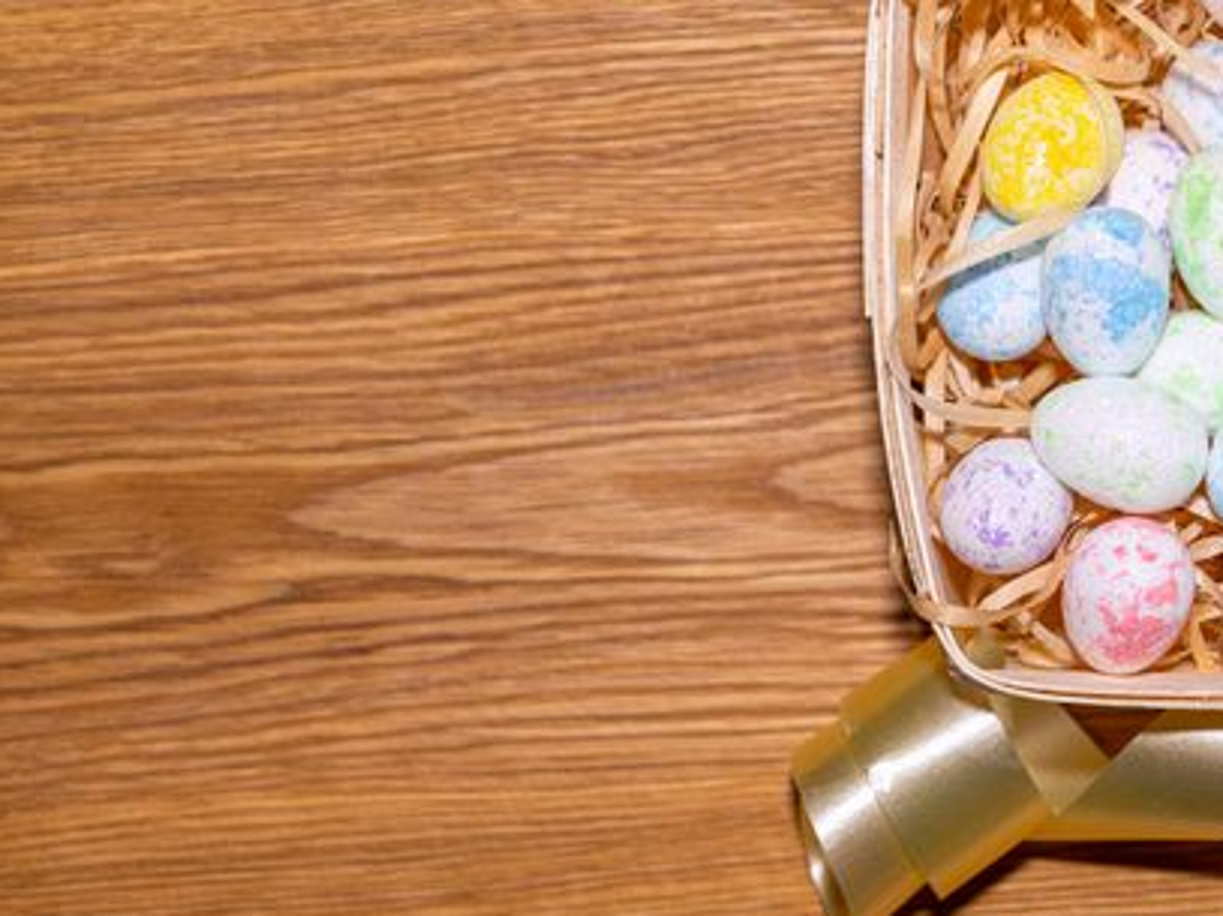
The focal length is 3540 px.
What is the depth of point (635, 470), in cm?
70.1
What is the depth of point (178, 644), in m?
0.710
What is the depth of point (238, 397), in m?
0.712
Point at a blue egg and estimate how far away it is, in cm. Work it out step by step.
Pixel: (1107, 292)
Edge pixels: (1104, 373), (1110, 208)
Span in the image = sqrt((1110 - 1104)^2 + (373 - 208)^2) = 165 px
True span: about 2.9 cm
Distance from the camera = focal length * true span / span in the image = 3540 * 2.9 / 165 = 62.2 cm
